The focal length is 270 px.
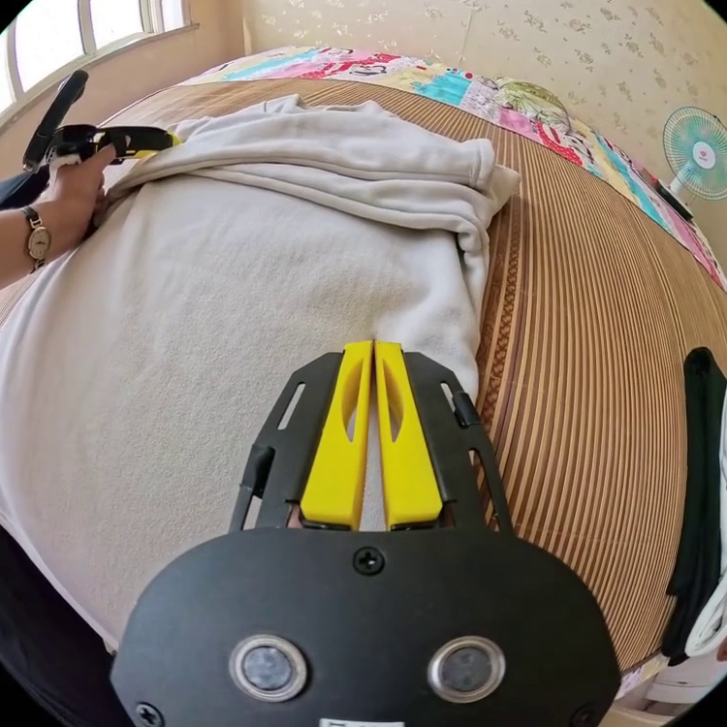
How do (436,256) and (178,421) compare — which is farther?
(436,256)

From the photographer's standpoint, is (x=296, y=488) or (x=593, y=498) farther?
(x=593, y=498)

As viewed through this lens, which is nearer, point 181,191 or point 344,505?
point 344,505

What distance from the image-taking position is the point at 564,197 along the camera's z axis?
299 mm

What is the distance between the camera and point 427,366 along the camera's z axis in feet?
0.33

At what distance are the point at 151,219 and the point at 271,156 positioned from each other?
12.8 cm

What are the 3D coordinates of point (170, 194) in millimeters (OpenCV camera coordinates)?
(-196, -167, 201)

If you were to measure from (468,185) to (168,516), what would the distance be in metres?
0.32

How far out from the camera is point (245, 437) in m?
0.13

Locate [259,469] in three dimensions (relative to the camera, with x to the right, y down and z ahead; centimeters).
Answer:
(-2.9, 3.0, 7.0)

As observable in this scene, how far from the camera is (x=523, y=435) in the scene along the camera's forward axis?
153 millimetres

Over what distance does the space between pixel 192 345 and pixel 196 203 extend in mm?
152

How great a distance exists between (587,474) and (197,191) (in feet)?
1.34

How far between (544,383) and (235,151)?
34.0 cm

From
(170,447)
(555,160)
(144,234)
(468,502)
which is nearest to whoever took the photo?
(468,502)

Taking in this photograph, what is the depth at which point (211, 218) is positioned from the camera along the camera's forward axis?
19.0 centimetres

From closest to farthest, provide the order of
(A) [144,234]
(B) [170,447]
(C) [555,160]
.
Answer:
(B) [170,447], (A) [144,234], (C) [555,160]

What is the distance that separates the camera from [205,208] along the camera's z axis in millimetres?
195

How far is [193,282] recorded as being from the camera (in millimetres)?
166

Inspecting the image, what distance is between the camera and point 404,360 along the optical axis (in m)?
0.11

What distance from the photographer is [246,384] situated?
0.473 ft

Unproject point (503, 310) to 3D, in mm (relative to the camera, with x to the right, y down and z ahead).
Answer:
(108, -40, 191)

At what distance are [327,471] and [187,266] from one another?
18.6cm
